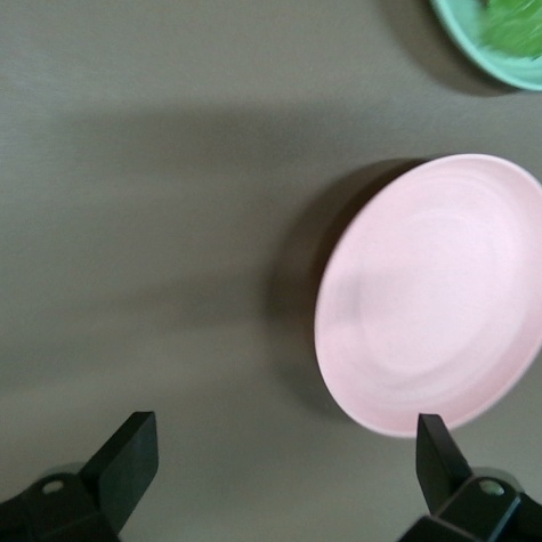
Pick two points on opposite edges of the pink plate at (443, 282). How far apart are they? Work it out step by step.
Actual size ≈ 19.8 cm
Edges: (361, 424), (516, 166)
Size in pixels = √((516 - 361)² + (424 - 166)²) = 301 px
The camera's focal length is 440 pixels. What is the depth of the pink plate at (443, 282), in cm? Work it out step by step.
Depth = focal length · actual size / size in pixels = 440 · 19.8 / 301 = 28.9 cm
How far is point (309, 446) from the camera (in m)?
0.33
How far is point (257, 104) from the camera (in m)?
0.25
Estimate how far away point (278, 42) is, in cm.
24.1
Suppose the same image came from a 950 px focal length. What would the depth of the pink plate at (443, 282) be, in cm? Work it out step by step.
Depth = focal length · actual size / size in pixels = 950 · 19.8 / 301 = 62.5 cm
